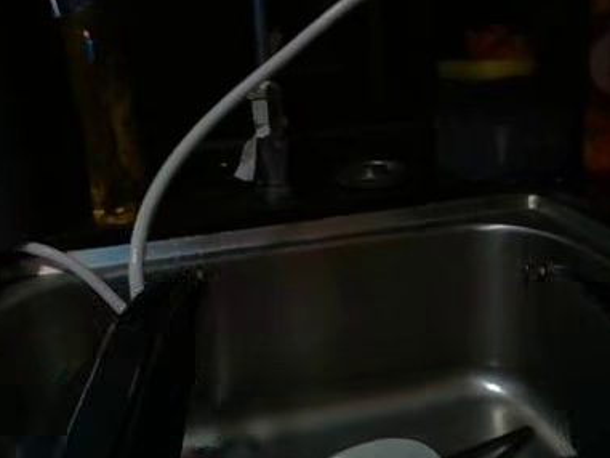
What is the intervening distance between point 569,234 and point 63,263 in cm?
46.4

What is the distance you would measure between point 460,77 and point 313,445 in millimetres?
405

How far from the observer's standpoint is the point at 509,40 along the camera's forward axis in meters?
0.640

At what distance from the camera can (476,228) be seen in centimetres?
64.0

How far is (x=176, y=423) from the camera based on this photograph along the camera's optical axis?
0.291 feet

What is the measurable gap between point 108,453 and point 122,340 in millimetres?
18

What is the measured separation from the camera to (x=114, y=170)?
0.624 meters

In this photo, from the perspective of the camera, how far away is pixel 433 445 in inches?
25.46

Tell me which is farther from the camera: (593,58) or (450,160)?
(450,160)

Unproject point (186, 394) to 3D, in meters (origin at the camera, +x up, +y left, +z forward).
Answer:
(-0.024, 0.017, 0.096)

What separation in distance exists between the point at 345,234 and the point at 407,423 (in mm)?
205

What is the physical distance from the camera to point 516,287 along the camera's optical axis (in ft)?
2.071

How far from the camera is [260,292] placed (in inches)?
24.72

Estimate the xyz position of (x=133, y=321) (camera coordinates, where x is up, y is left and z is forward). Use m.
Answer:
(-0.012, 0.023, 0.087)

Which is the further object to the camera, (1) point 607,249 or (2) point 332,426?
(2) point 332,426

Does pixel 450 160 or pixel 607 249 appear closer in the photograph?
pixel 607 249

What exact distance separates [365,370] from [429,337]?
74mm

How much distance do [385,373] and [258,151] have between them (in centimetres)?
26.4

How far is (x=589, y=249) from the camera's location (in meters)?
0.562

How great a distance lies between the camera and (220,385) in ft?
2.136

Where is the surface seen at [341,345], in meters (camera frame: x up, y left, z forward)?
(-0.116, -0.037, 0.658)
